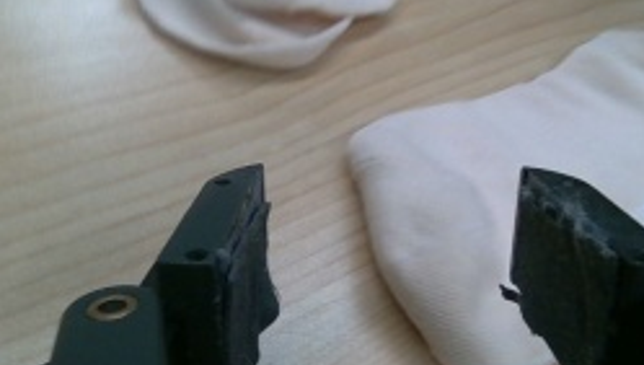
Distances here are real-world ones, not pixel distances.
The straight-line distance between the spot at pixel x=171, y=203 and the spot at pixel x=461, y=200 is 7cm.
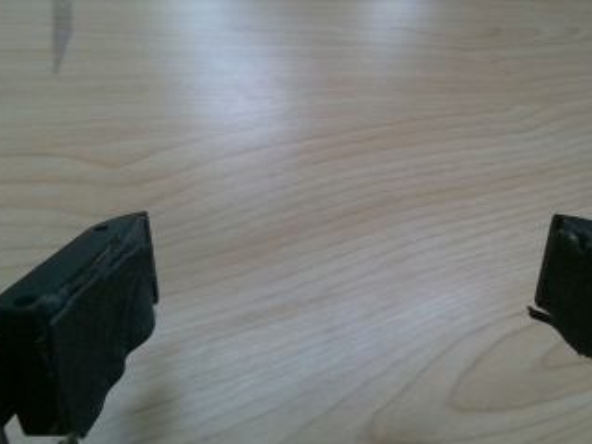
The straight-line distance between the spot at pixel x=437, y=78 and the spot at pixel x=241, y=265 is 18cm.
